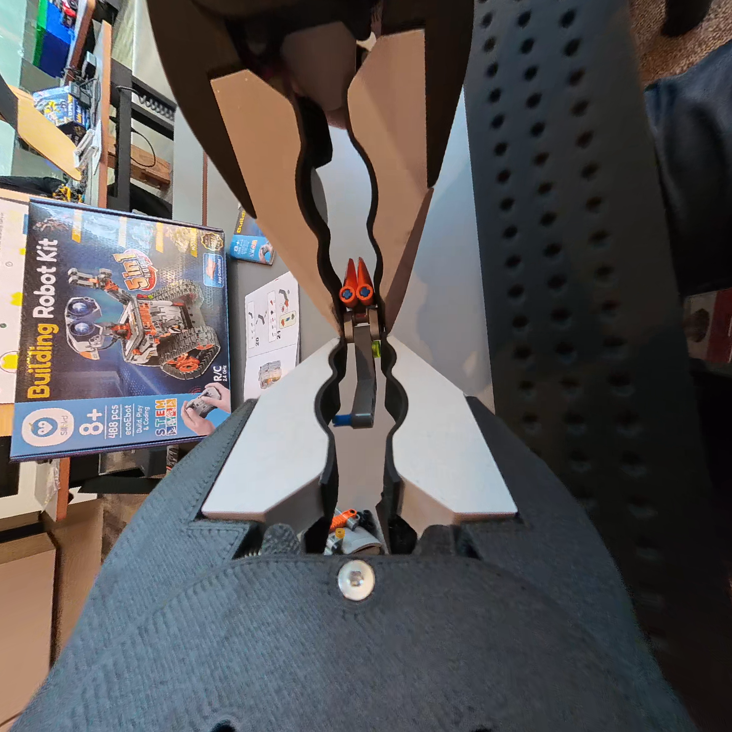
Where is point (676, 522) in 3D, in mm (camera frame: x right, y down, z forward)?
(157, 79, 155)

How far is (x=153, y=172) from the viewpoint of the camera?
250.3cm

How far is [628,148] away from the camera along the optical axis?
17.6cm

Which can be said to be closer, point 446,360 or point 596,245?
point 596,245

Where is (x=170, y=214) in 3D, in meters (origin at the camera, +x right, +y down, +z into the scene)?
(-1.386, -1.075, 2.183)

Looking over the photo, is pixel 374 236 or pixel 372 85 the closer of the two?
pixel 372 85

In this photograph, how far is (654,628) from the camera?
0.16 metres

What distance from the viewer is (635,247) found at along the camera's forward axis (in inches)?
6.75

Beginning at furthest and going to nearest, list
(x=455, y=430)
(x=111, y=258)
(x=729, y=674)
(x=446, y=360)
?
(x=111, y=258)
(x=446, y=360)
(x=729, y=674)
(x=455, y=430)

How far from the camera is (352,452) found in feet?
1.05

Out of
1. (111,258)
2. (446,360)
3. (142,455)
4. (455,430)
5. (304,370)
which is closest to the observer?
(455,430)

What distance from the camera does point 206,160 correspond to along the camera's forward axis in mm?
594

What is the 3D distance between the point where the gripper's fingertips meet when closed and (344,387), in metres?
0.18

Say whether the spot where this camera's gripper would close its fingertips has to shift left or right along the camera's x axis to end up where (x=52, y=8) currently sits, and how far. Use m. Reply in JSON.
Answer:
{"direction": "left", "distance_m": 1.745}

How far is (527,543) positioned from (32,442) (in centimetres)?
49.6

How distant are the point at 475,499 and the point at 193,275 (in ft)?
1.63

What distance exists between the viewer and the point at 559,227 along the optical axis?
19.4 centimetres

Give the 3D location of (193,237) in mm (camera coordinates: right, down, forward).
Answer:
(-257, -192, 458)

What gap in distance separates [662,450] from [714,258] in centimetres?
20.4

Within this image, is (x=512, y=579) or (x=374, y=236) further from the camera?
(x=374, y=236)

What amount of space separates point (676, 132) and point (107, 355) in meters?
0.62

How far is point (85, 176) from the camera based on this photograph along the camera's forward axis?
1622 millimetres

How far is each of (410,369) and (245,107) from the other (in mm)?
101

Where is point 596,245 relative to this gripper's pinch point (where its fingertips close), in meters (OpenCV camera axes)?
(0.137, -0.057, 0.029)

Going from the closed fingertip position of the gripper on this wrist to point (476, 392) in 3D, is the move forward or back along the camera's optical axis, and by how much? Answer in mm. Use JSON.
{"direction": "forward", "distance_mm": 90}

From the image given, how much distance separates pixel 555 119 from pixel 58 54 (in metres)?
3.02

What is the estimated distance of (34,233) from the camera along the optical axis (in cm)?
37.6
